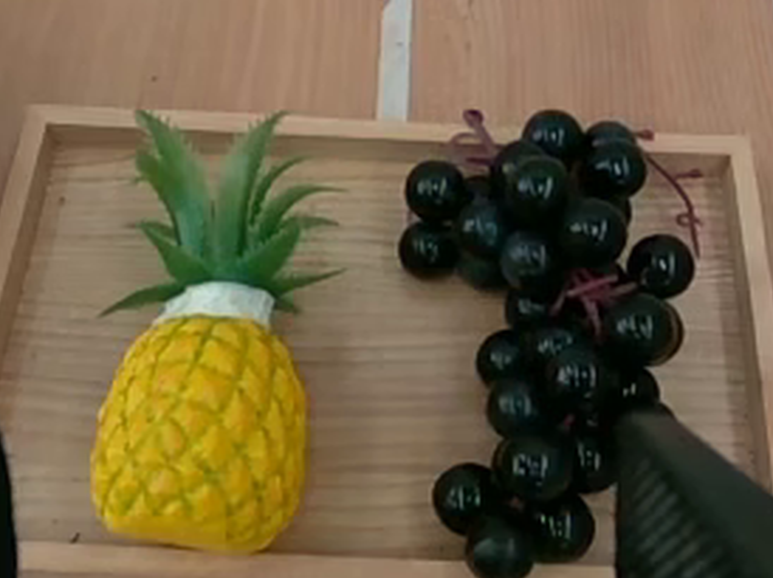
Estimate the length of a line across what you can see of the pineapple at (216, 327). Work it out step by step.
Real size ≈ 12.4 cm
Opposite edges: (186, 544), (243, 133)
Size in pixels = √((243 − 186)² + (544 − 133)²) = 415 px
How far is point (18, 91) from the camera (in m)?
0.423
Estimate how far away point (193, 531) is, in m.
0.288
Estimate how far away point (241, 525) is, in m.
0.291
